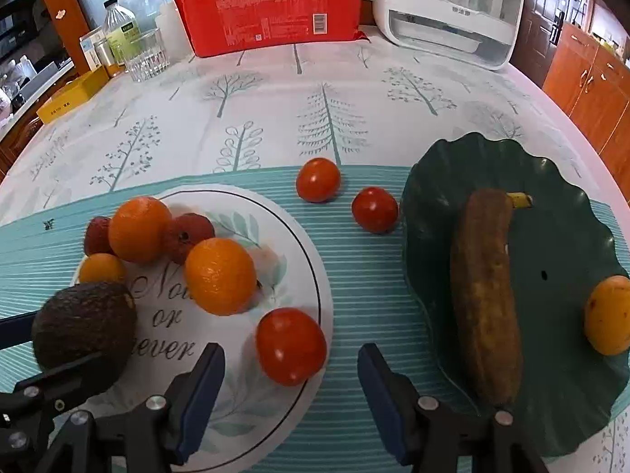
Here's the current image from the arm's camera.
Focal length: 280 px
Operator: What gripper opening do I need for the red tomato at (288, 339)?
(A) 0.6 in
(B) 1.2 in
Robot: B
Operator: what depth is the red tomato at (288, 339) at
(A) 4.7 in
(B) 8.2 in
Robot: A
